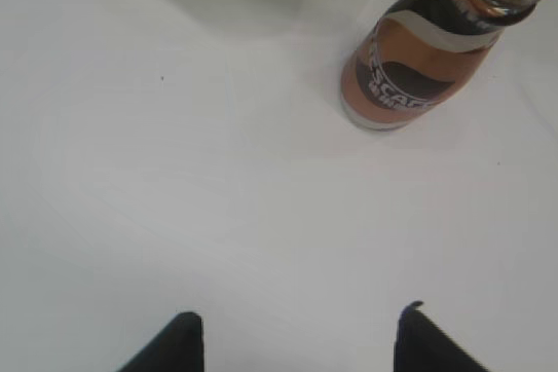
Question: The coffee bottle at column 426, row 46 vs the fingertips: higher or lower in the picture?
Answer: higher

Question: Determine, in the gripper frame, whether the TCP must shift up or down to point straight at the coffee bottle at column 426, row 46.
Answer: up

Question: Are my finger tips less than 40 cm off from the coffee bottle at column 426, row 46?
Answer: yes

